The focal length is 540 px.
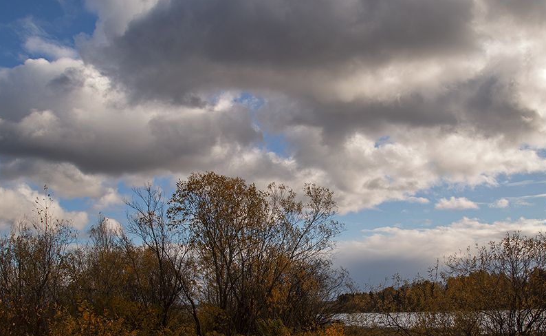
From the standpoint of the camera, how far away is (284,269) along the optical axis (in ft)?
73.9

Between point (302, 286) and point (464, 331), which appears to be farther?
point (302, 286)

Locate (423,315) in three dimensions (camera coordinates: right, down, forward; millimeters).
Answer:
(3956, 3906, 13710)

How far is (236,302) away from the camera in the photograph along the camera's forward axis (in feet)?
72.6

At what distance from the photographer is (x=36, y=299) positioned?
16690 millimetres

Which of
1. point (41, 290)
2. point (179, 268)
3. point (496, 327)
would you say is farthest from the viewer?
point (179, 268)

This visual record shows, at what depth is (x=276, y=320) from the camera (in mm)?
22137

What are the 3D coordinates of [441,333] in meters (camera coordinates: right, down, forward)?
(4.18, 4.13, 12.88)

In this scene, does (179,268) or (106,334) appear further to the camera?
(179,268)

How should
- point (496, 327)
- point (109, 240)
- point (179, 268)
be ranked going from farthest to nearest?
point (109, 240) → point (179, 268) → point (496, 327)

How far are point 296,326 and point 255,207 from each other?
214 inches

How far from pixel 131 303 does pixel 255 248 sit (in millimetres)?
5437

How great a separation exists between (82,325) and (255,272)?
10014 mm

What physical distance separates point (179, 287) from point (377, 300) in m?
8.57

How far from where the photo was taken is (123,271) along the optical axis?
2378 cm

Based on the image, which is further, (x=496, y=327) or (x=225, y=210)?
(x=225, y=210)

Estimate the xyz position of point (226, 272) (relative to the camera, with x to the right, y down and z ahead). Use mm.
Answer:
(-1930, 4414, 22208)

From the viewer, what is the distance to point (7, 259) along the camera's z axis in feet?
71.9

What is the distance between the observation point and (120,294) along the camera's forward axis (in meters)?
22.9

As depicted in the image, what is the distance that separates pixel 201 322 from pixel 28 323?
9.16m

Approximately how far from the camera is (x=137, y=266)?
76.0 feet

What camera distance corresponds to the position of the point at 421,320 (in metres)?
13.6

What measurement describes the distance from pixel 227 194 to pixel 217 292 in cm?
422
